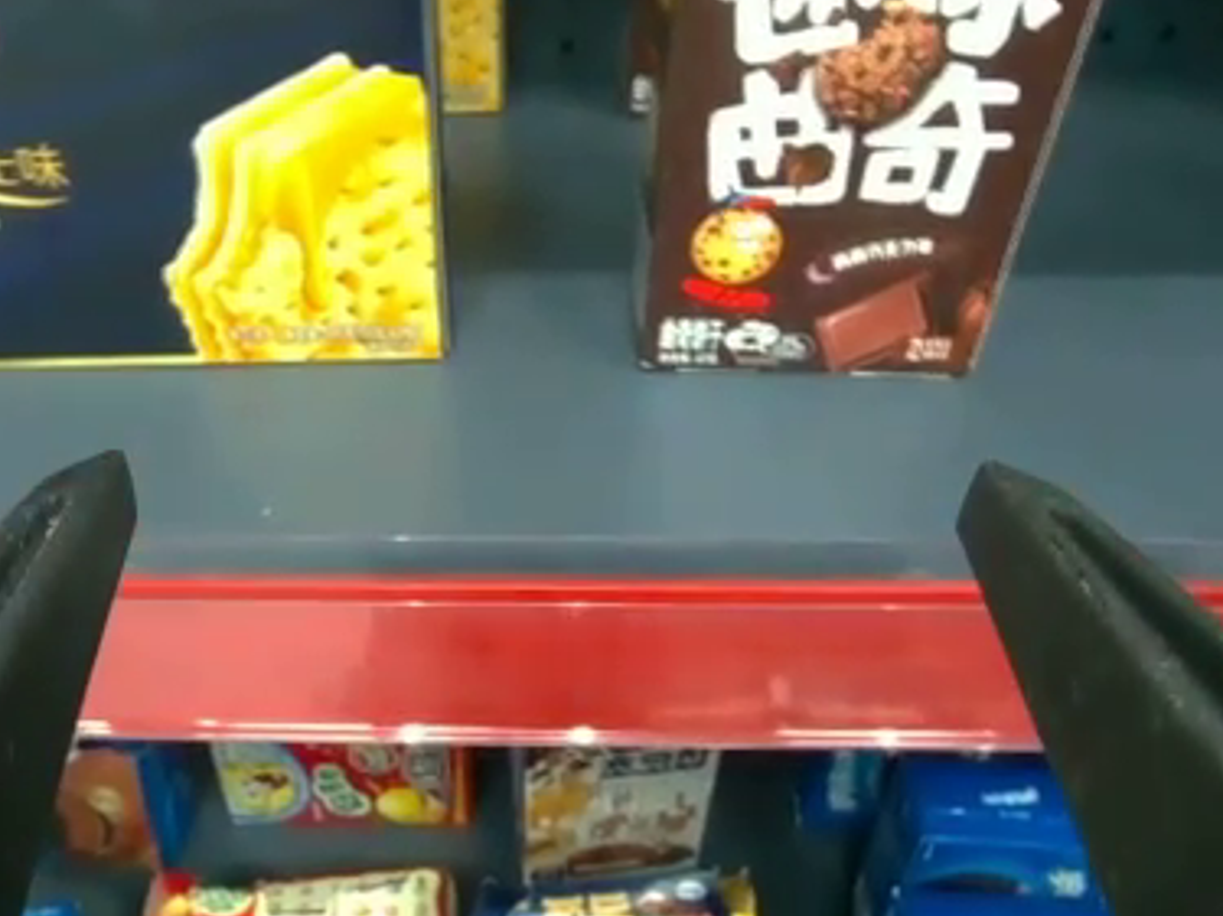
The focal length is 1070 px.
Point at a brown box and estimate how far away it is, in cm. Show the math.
Position in the image: (865, 89)
Edges: (652, 156), (1040, 165)
Apparent span = √((1040 - 652)² + (165 - 156)²) = 388 px
Real span ≈ 9.2 cm
Distance from the camera = focal length · real span / apparent span = 1070 · 9.2 / 388 = 25.4 cm
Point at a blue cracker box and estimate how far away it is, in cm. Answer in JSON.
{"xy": [119, 138], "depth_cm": 26.0}
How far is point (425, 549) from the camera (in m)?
0.250
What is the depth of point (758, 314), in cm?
28.0
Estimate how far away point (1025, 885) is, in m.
0.486
